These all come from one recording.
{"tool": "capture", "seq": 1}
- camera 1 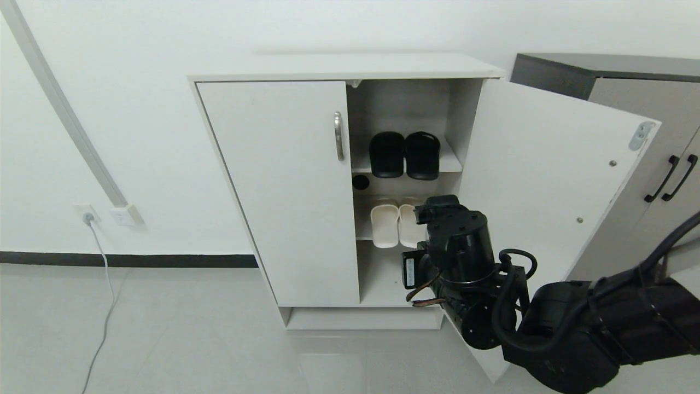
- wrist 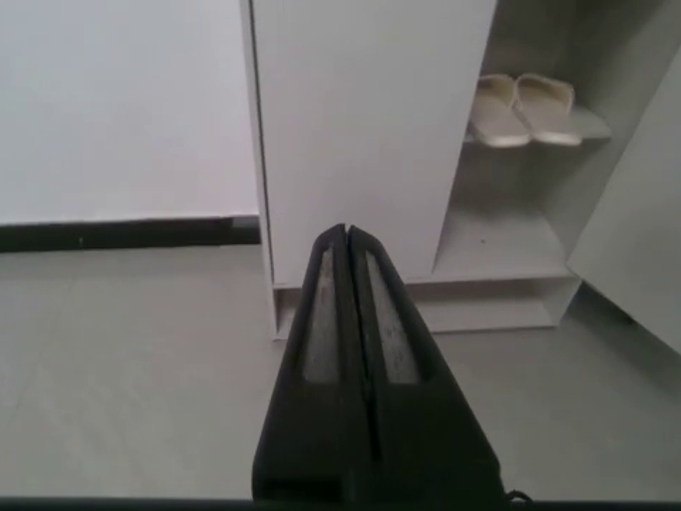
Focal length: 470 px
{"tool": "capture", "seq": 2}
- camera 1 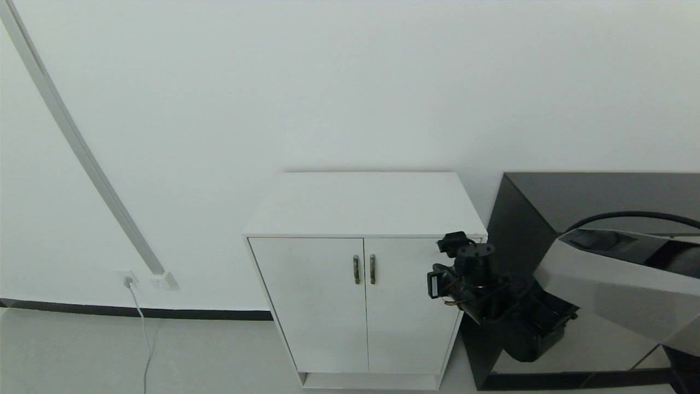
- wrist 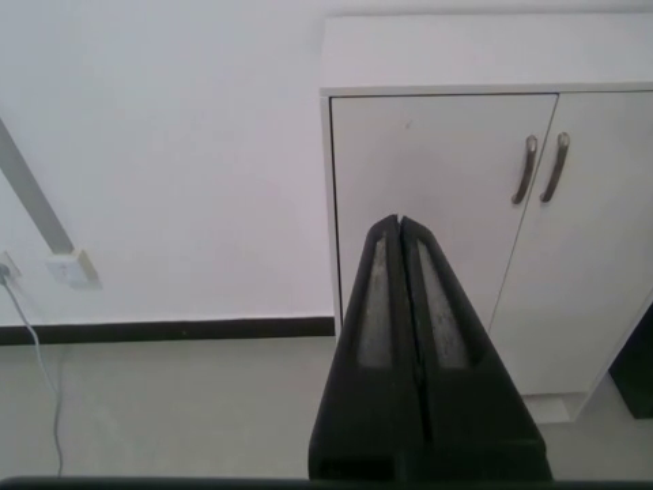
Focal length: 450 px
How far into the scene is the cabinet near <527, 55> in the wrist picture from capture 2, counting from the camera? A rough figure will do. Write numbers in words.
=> Twenty inches
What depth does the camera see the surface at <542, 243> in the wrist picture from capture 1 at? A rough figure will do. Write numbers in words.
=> Thirty-two inches
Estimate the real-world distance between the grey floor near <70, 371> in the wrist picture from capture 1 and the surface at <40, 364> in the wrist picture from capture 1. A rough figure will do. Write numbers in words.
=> Two inches
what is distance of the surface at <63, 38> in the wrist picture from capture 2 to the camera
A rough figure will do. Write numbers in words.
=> Twenty-seven inches
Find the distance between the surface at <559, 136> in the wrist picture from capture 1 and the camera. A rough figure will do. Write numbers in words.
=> Twenty-four inches
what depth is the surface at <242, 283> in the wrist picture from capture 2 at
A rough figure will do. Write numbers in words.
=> Forty inches
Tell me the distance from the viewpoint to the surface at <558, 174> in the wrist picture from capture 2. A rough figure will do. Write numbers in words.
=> Twenty inches
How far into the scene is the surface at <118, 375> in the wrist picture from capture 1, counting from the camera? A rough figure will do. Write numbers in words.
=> Twenty-nine inches
